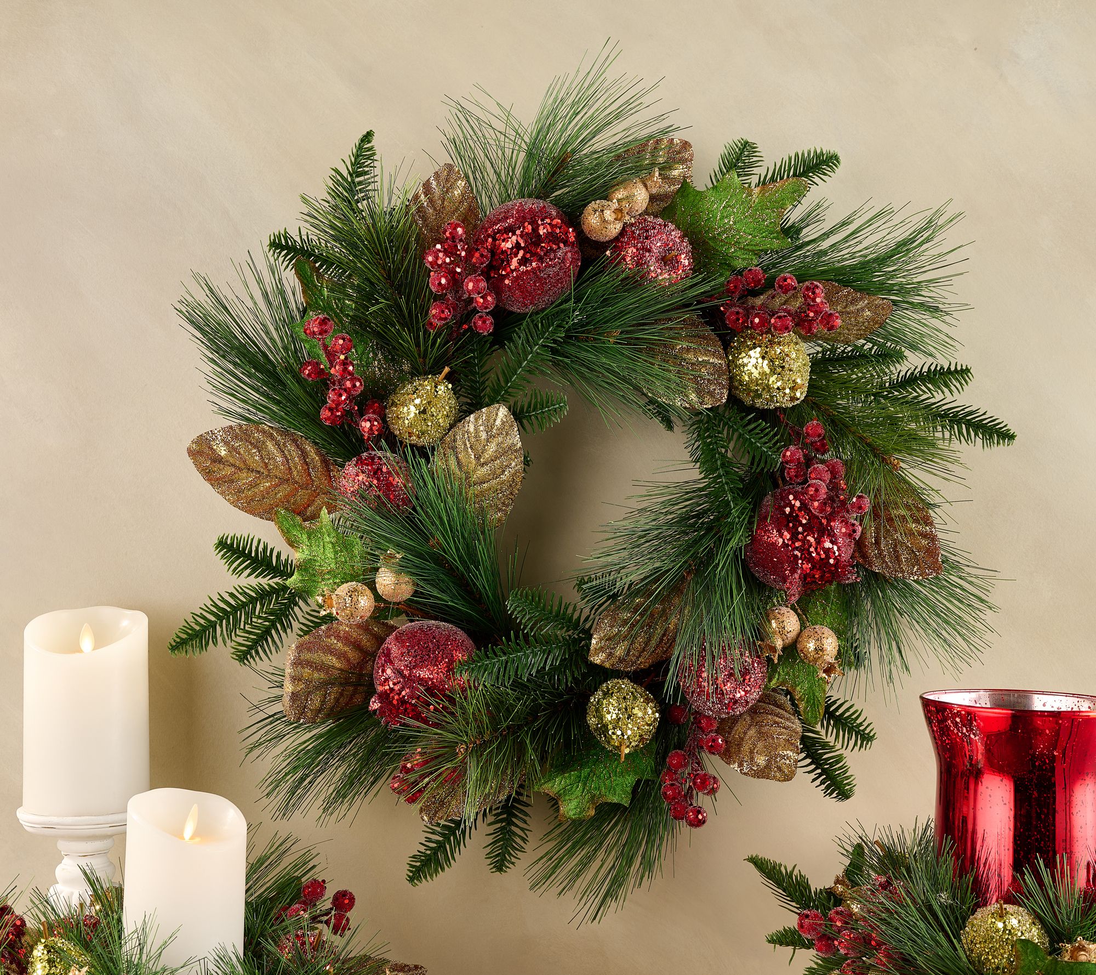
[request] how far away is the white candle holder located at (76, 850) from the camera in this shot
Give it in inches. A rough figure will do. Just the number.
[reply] 37
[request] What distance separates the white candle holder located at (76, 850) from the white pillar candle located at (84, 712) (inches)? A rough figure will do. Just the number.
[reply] 4
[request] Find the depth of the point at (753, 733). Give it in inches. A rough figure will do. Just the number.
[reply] 34
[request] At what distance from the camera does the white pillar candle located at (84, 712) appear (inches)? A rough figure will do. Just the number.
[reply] 37
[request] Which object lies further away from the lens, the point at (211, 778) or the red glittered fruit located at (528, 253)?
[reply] point at (211, 778)
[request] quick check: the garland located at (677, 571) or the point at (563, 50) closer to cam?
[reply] garland located at (677, 571)
